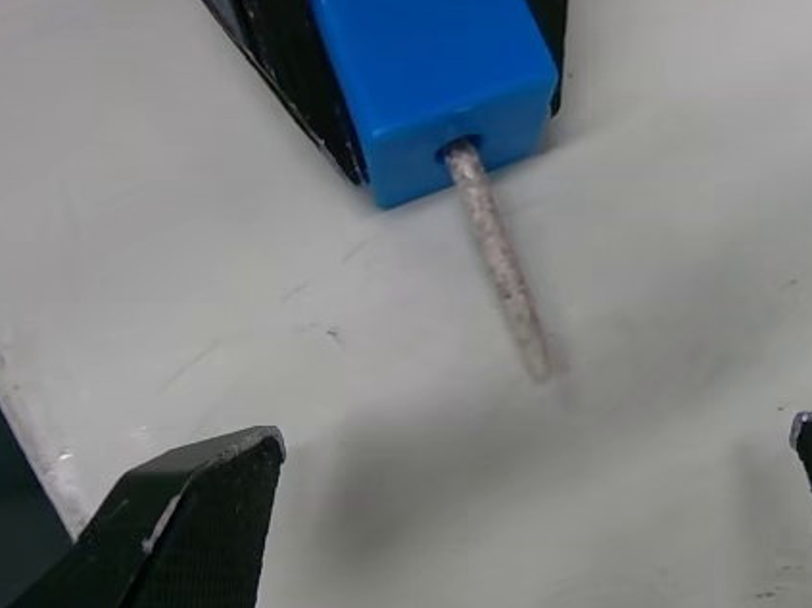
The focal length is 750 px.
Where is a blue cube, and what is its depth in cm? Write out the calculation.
Position in the image: (440, 58)
Edges: (338, 81), (531, 16)
Size in the image = √((531 − 338)² + (81 − 16)²) = 204 px
Real size ≈ 2.9 cm
Depth = focal length × real size / size in the image = 750 × 2.9 / 204 = 10.7 cm
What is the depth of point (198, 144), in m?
0.12
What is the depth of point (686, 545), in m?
0.12
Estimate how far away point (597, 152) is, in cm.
12.5
